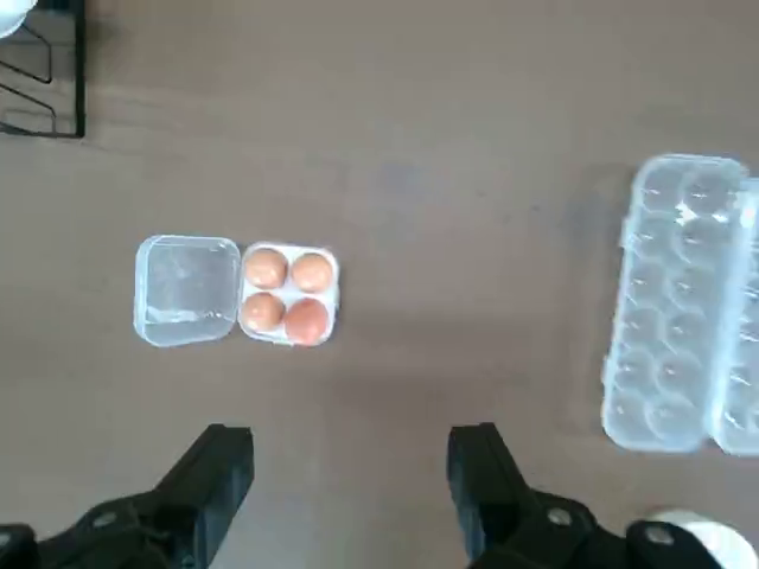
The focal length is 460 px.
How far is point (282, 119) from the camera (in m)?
0.492
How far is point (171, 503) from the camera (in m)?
0.096
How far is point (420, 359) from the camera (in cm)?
51.7
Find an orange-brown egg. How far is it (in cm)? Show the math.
Location: (312, 269)
Opposite edges: (292, 273), (332, 273)
Apparent size = 332 − 292 = 40 px
Physical size ≈ 4.1 cm
Depth = focal length × physical size ÷ apparent size = 460 × 4.1 ÷ 40 = 47.1 cm
